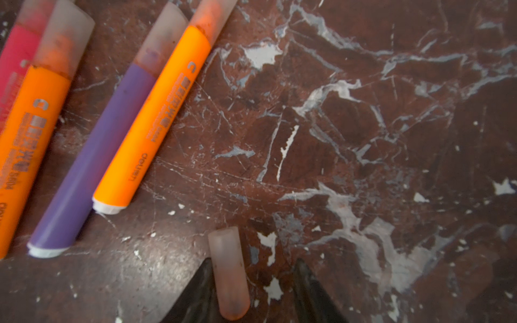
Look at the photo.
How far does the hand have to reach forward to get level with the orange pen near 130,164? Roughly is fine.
about 2 cm
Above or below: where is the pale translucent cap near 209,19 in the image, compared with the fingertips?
above
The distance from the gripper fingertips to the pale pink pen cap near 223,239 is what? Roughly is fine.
about 2 cm
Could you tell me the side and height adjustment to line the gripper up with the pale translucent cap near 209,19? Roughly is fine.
left 2 cm, then up 11 cm
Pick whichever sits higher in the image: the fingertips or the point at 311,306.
the fingertips
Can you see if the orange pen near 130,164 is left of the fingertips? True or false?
true
